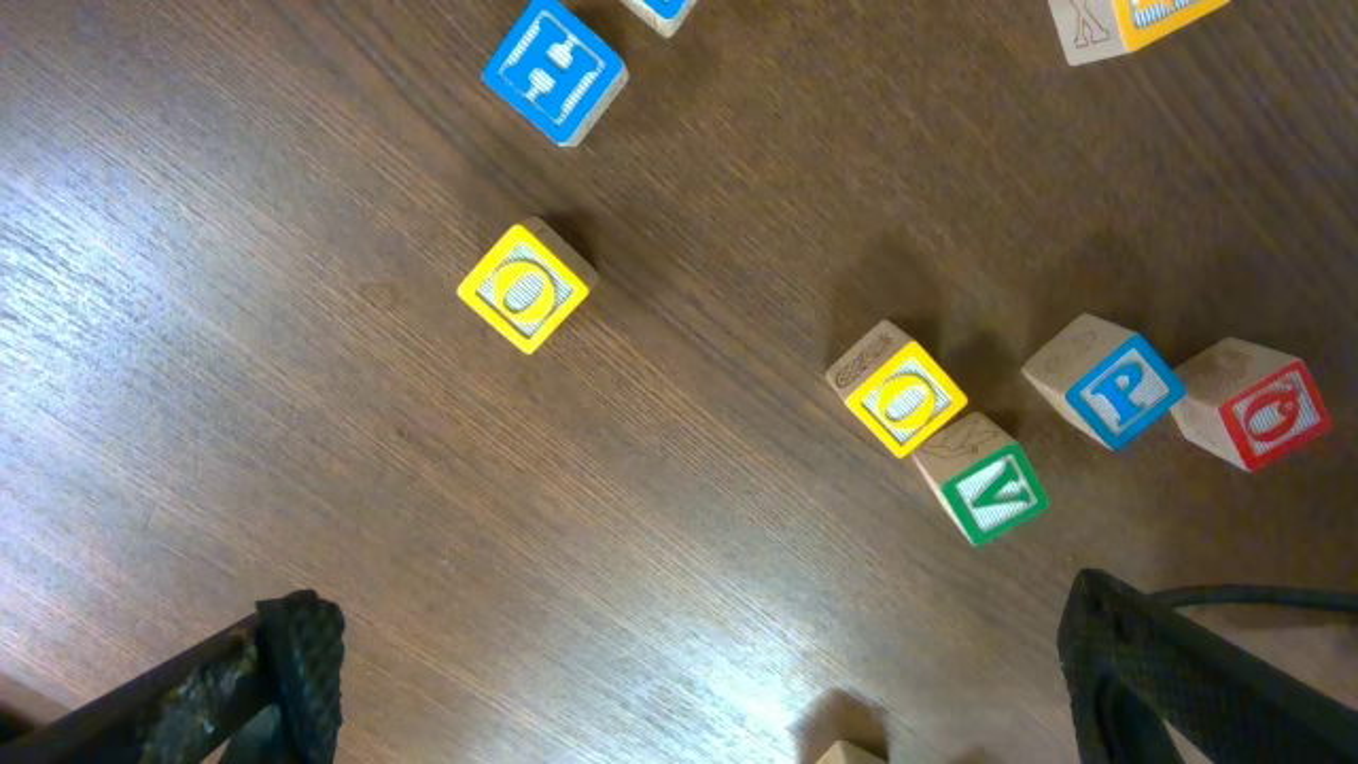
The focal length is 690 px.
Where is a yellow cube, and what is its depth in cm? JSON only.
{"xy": [531, 283], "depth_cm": 21.2}
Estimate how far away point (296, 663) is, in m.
0.08
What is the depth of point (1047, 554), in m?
0.28
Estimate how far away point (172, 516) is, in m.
0.27
